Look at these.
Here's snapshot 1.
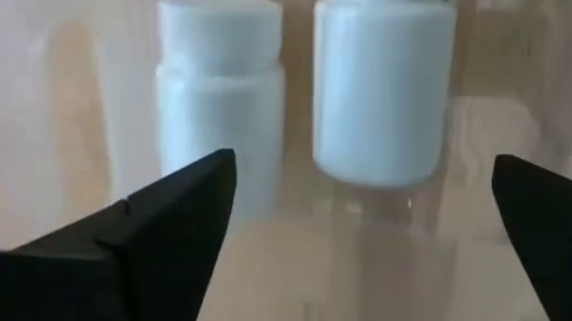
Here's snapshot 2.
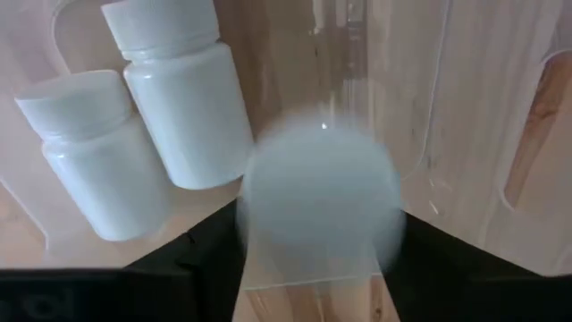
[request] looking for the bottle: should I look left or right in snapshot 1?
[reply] right
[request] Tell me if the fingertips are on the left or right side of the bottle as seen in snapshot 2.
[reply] right
